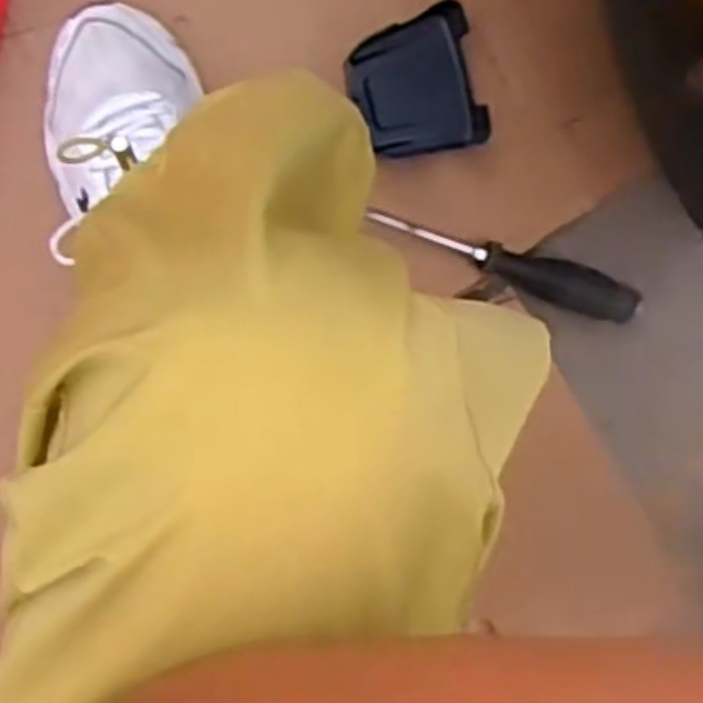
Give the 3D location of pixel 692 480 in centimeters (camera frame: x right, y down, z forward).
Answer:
(24.2, 9.6, 79.0)

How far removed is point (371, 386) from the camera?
0.235 m

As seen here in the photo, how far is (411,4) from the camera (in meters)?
0.715

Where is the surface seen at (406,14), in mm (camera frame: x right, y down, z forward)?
(32, -220, 715)

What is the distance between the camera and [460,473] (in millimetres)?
250

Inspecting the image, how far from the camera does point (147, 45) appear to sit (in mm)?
662

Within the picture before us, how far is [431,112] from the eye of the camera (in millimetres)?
721

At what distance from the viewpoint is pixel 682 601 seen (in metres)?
0.789

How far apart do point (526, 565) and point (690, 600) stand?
125 mm

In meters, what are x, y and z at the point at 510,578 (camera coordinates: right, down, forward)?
(0.113, 0.167, 0.765)

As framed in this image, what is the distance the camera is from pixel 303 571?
0.751 feet

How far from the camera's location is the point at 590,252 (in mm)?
763

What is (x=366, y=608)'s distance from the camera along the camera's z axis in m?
0.238
